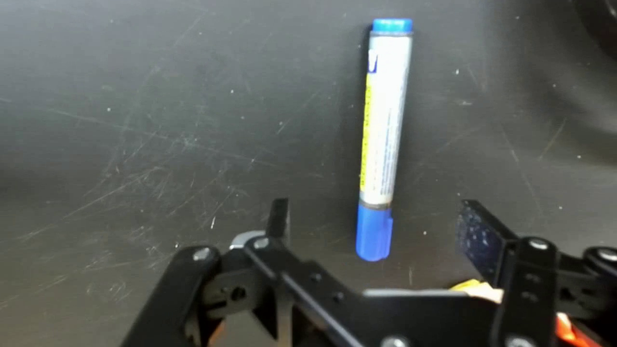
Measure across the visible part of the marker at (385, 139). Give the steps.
True size ≈ 1.9 cm
Opposite edges: (362, 138), (400, 141)
Size in pixels = √((400 − 362)² + (141 − 138)²) = 38 px
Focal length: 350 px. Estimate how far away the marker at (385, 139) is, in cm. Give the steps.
Depth = focal length × true size / size in pixels = 350 × 1.9 / 38 = 17.5 cm
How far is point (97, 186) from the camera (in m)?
0.202
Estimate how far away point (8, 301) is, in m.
0.240
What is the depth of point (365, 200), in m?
0.192
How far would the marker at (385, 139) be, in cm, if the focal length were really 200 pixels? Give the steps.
Depth = focal length × true size / size in pixels = 200 × 1.9 / 38 = 10.0 cm
